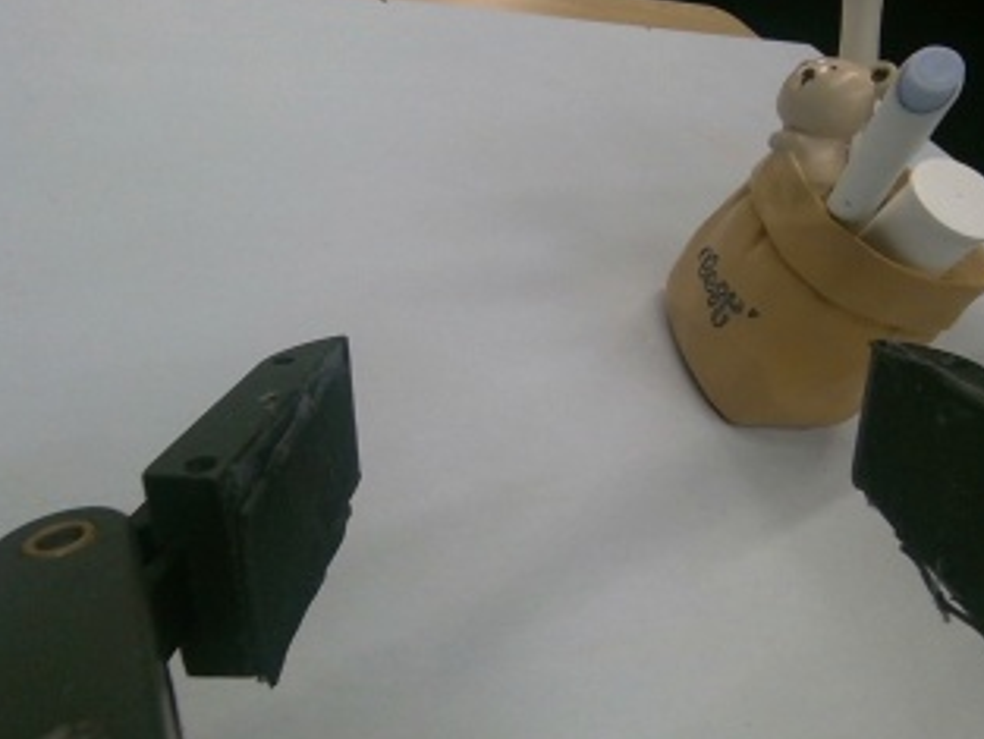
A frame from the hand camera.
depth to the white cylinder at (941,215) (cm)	17
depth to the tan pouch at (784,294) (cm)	20
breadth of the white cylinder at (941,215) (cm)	2
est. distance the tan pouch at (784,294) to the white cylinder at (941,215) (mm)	46
